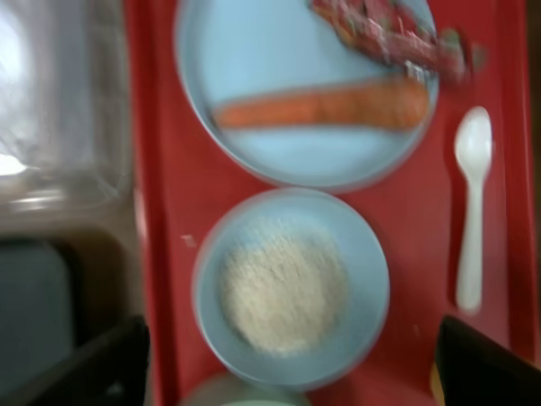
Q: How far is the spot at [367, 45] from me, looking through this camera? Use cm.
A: 25
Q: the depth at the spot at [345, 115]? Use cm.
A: 24
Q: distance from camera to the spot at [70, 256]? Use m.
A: 0.25
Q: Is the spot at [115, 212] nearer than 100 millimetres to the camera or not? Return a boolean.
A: False
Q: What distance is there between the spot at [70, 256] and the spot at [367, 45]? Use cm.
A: 25
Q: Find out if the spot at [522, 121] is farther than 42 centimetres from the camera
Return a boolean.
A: False
